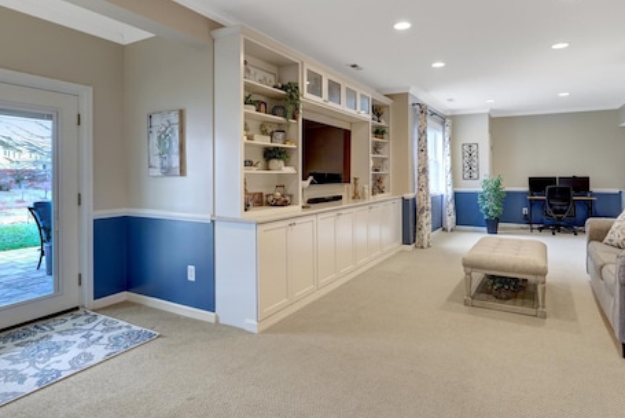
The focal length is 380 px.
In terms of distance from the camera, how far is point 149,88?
3.59 metres

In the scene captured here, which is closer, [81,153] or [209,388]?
[209,388]

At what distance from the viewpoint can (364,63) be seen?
4.31 meters

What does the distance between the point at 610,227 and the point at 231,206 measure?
3975 millimetres

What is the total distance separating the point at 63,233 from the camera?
138 inches

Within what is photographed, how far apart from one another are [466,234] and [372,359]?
5798mm

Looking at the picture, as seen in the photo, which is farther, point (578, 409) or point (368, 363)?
point (368, 363)

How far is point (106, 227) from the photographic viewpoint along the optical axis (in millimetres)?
3701

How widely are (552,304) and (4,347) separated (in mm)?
4483

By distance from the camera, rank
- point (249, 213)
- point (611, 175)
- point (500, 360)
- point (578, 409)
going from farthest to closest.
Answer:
point (611, 175) > point (249, 213) > point (500, 360) > point (578, 409)

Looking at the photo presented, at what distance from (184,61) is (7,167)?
1.62 meters

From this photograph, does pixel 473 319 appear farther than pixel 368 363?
Yes

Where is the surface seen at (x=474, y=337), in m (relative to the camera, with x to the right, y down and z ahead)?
(1.22, 0.95, 2.85)

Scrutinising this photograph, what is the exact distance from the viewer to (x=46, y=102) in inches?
129

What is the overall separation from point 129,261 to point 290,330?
1846mm

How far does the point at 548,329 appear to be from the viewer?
2957 mm

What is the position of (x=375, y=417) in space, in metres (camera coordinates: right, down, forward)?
(0.32, 1.04, 1.96)

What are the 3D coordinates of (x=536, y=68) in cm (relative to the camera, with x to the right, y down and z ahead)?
(277, -174, 447)

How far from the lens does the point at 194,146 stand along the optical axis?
3279 mm

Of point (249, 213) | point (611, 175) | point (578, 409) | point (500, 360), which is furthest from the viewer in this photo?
point (611, 175)

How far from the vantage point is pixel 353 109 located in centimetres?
485

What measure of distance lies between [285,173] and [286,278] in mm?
1066

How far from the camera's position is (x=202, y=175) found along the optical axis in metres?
3.25
